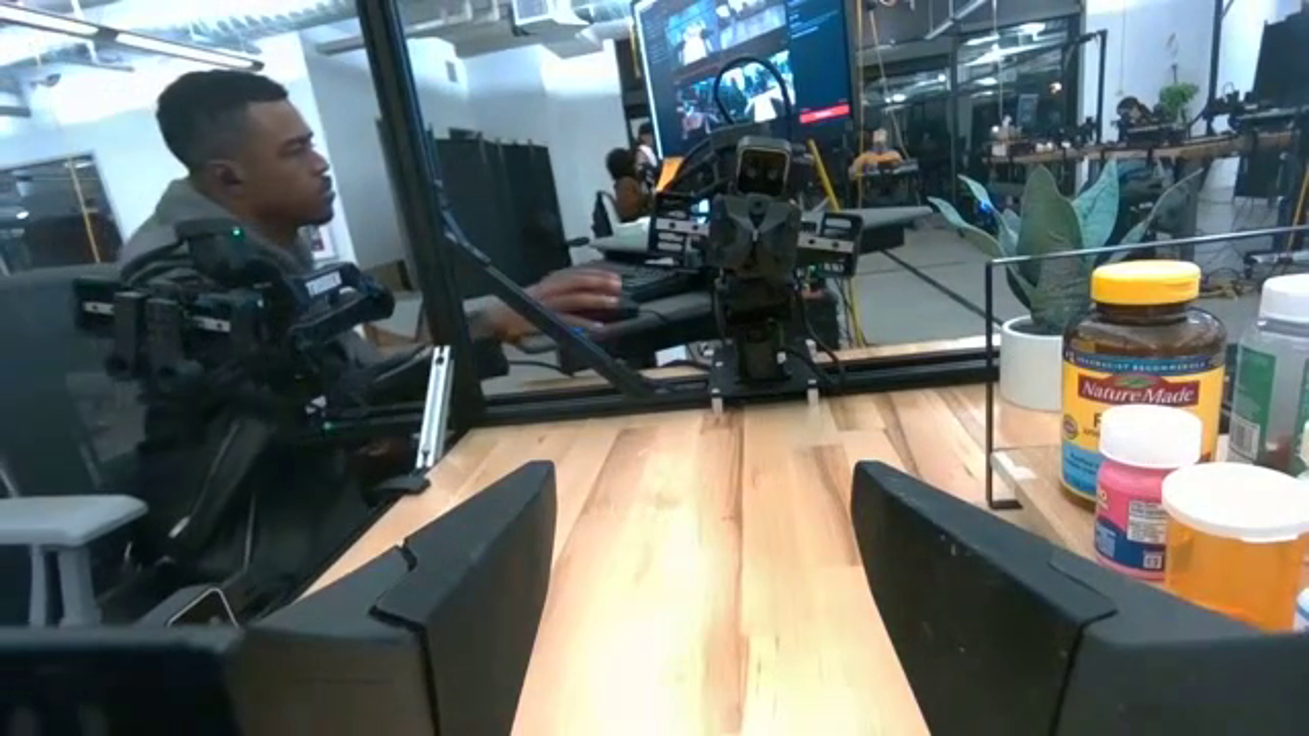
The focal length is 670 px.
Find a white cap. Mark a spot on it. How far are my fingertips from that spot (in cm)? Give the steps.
Where the fingertips would meet: at (715, 486), depth ≈ 10.9 cm
White cap: at (1152, 436), depth ≈ 29.9 cm
Ahead = object depth − fingertip depth = 29.9 − 10.9 = 19.0 cm
Right of the fingertips ≈ 21.7 cm
Down from the fingertips ≈ 1.0 cm
Total distance = √(ahead² + right² + down²) = √(19.0² + 21.7² + 1.0²) = 28.9 cm
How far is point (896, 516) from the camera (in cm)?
9.1
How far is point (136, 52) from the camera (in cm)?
422.9
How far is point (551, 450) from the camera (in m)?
0.72
